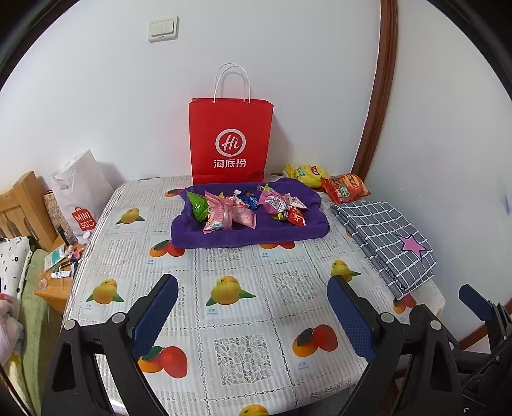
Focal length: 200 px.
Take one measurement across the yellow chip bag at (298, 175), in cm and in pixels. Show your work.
True span: about 13.8 cm
Opposite edges: (283, 174), (321, 177)
Apparent span = sqrt((321 - 283)^2 + (177 - 174)^2) = 38 px
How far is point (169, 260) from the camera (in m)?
0.376
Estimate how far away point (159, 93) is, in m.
0.457
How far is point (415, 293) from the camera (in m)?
0.337
